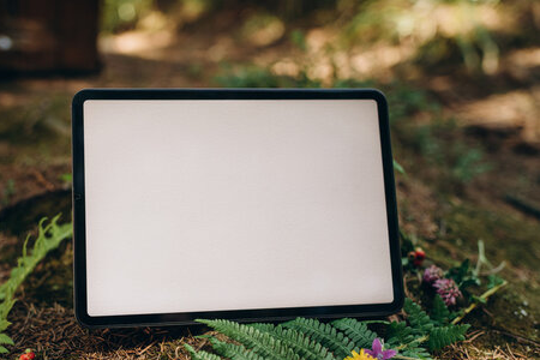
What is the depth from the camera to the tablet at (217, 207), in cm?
46.8
